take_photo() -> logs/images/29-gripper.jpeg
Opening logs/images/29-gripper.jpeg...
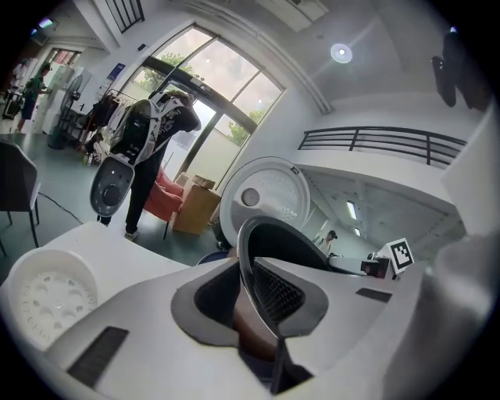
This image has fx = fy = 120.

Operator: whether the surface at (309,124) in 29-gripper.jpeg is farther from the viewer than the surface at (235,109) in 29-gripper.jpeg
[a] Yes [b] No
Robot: [a] Yes
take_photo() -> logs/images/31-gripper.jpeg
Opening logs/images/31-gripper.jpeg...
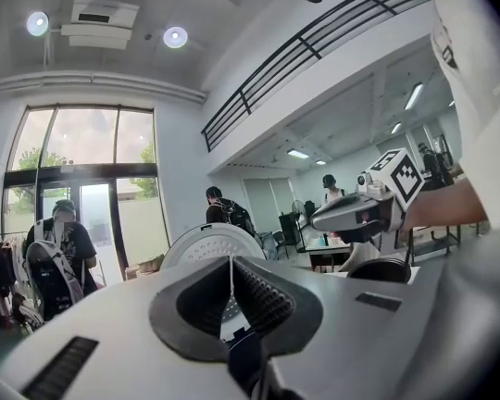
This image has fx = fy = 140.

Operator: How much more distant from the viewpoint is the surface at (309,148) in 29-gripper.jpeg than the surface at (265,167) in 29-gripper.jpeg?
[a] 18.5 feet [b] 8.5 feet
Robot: [b] 8.5 feet
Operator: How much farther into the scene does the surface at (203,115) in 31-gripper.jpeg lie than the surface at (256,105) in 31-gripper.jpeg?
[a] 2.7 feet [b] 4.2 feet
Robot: [b] 4.2 feet
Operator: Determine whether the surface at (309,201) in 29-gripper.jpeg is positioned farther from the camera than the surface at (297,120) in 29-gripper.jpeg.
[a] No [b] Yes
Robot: [a] No
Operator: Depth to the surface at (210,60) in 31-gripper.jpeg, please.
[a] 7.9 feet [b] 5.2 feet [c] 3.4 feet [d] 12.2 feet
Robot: [a] 7.9 feet
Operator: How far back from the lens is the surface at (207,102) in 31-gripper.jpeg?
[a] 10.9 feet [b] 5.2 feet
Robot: [a] 10.9 feet
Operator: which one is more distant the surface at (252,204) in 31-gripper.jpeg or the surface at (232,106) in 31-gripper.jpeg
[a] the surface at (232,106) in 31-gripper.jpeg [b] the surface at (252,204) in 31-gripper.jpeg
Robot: [b] the surface at (252,204) in 31-gripper.jpeg
